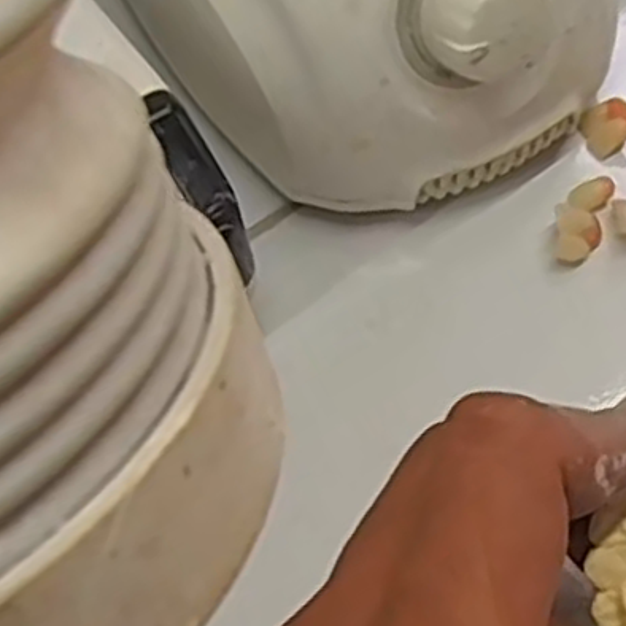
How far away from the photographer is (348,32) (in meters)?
0.22

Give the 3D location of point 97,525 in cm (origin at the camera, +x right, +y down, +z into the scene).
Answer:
(-1.3, 1.3, 6.5)

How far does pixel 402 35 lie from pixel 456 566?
12.4cm

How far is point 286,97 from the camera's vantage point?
238 mm

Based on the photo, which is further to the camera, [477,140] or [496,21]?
[477,140]

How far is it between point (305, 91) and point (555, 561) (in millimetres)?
122

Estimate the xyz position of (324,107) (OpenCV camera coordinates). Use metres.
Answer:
(0.003, -0.047, 0.234)

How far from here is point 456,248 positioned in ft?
0.86

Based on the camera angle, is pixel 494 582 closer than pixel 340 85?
Yes

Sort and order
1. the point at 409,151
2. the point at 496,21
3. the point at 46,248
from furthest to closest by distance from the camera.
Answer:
the point at 409,151, the point at 496,21, the point at 46,248

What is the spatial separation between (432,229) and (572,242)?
0.04m

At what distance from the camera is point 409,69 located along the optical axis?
232mm

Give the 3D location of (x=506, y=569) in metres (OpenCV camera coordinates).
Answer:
(0.029, 0.038, 0.154)

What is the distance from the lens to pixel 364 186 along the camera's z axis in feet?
0.82

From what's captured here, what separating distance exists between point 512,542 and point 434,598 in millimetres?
14

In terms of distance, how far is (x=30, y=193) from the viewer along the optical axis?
6.3 centimetres

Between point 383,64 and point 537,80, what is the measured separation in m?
0.04

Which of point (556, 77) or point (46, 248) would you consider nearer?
point (46, 248)

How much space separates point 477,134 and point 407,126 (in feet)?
0.07

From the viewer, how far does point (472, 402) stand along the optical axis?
6.68 inches

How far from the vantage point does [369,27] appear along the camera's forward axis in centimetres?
22.3

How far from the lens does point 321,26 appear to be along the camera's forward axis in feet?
0.73

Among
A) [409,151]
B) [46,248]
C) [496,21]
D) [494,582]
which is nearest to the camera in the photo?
[46,248]
